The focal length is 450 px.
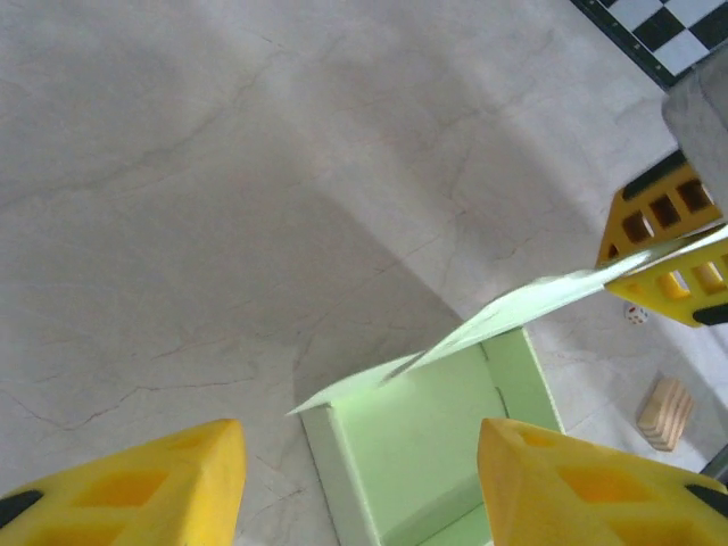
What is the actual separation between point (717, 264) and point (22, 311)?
0.294 metres

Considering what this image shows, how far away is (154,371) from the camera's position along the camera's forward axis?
235mm

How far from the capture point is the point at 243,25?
0.326 m

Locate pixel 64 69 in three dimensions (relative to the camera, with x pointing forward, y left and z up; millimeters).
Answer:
(262, 174, 121)

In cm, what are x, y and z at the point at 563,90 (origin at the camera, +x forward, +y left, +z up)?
(47.5, -22.1, 19.8)

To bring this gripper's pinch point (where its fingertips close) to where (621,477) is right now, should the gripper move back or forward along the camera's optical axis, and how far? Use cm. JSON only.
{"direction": "back", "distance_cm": 2.4}

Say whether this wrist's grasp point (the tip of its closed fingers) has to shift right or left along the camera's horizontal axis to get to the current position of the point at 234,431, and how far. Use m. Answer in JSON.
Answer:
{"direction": "left", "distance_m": 0.024}

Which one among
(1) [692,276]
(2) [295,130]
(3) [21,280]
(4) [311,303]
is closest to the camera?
(1) [692,276]

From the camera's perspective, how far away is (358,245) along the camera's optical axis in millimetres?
310

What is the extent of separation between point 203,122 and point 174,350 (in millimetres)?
148

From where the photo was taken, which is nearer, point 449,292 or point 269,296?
point 269,296

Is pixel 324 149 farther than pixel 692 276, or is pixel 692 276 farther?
pixel 324 149

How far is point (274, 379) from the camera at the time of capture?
0.852 feet

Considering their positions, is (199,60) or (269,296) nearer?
(269,296)

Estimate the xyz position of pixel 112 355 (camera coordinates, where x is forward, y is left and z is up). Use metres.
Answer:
(0.229, 0.127, -0.042)

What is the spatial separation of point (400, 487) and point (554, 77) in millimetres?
437

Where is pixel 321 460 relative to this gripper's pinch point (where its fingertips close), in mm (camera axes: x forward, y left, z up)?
(154, 21, -67)

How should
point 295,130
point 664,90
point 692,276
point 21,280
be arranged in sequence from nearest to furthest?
point 692,276, point 21,280, point 295,130, point 664,90

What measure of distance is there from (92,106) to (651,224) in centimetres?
29.4

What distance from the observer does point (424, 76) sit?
389 millimetres

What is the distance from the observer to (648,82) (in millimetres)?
562

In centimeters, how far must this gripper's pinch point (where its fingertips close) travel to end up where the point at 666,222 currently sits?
13.7

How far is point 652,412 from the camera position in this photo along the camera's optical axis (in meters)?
0.374

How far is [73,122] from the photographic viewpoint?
10.05 inches

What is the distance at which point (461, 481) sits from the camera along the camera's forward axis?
0.950 feet

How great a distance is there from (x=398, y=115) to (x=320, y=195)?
0.109m

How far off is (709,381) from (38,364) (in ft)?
1.793
